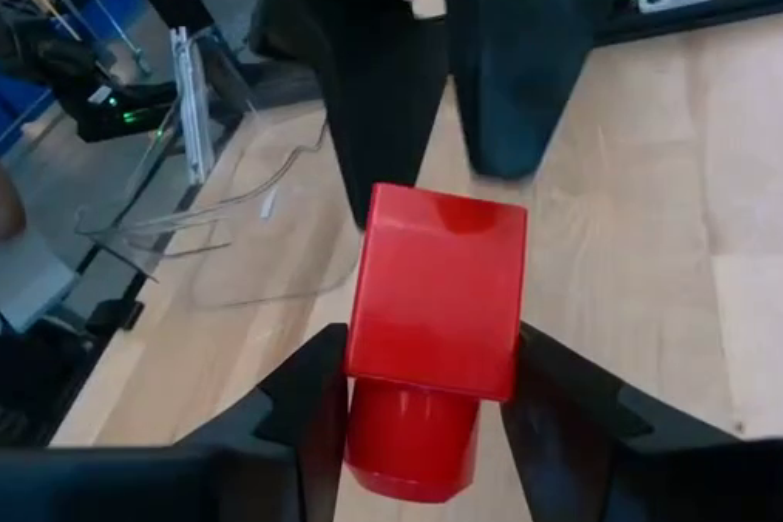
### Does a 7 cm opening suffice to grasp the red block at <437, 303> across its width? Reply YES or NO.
YES.

